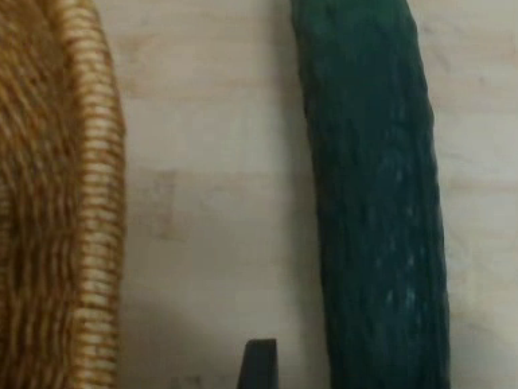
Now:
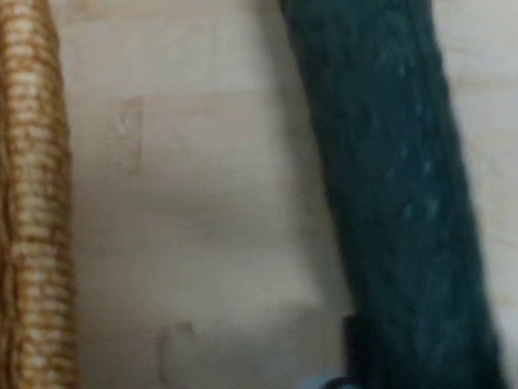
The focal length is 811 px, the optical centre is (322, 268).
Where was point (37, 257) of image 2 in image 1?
[95, 322]
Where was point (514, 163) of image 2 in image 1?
[496, 260]
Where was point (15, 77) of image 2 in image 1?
[90, 167]
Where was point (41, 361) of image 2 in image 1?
out of view
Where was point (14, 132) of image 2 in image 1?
[85, 213]
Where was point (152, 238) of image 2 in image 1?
[172, 298]
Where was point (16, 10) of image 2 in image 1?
[96, 110]
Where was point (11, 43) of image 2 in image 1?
[89, 138]
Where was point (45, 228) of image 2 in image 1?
[104, 297]
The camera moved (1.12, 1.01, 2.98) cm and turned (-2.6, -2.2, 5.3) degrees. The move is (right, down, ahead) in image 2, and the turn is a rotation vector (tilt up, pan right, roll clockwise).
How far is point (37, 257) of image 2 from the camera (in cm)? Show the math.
In image 1: (95, 322)
Lens distortion: small
With the camera's turn undone = (95, 322) rotated by (2.6, 2.2, -5.3) degrees = (133, 304)
Shift in x = 133 - 37 = 96 px
Pixels from centre = 133 - 322 = -189 px
Depth = (focal length * move right - pixels from centre * move ahead) / shift = (811 * 1.12 - (-189) * 2.98) / 96 = (908.32 - (-563.22)) / 96 = 1471.54 / 96 = 15.3 cm
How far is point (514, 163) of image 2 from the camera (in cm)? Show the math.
In image 1: (496, 260)
Lens distortion: small
With the camera's turn undone = (496, 260) rotated by (2.6, 2.2, -5.3) degrees = (526, 205)
Shift in y = 205 - 163 = 42 px
Pixels from centre = 205 - 268 = -63 px
Depth = (focal length * move down - pixels from centre * move ahead) / shift = (811 * 1.01 - (-63) * 2.98) / 42 = (819.11 - (-187.74)) / 42 = 1006.85 / 42 = 24.0 cm
